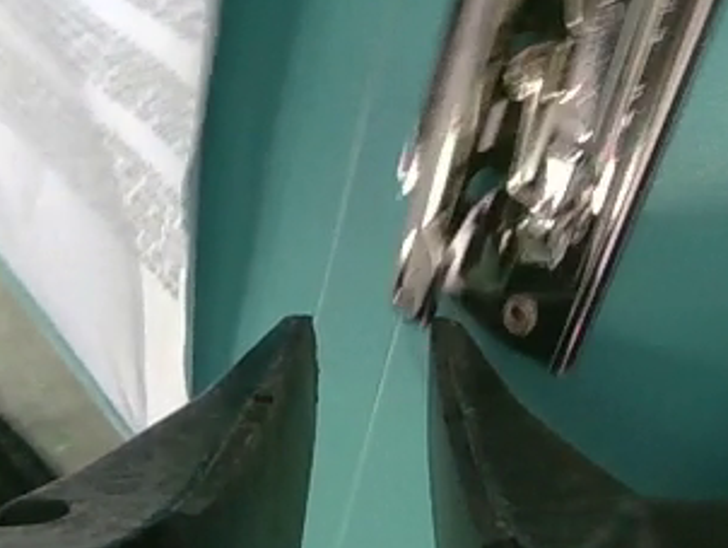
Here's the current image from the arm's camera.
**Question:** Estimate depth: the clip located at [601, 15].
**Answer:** approx. 14.3cm

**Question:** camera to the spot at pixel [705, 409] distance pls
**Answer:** approx. 15.3cm

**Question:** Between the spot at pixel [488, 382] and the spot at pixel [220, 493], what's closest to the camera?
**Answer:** the spot at pixel [220, 493]

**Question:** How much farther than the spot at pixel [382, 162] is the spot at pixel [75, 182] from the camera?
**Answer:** approx. 10.0cm

